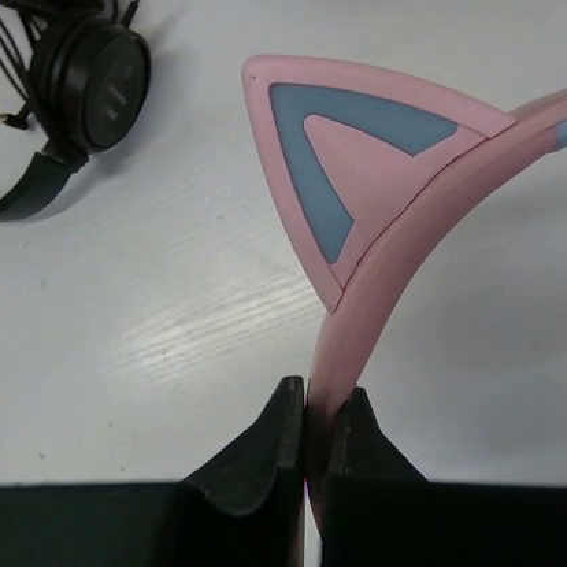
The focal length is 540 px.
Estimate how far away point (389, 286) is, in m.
0.116
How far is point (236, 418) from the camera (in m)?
0.334
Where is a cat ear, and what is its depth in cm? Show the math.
Location: (355, 137)
Endpoints: (259, 57), (409, 202)
Span in the image = √((409 - 259)² + (202 - 57)²) = 209 px
Physical span ≈ 3.9 cm
Depth = focal length × physical span / span in the image = 540 × 3.9 / 209 = 10.1 cm
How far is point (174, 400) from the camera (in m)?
0.335
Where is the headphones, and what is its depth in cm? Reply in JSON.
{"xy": [84, 85], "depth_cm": 26.0}
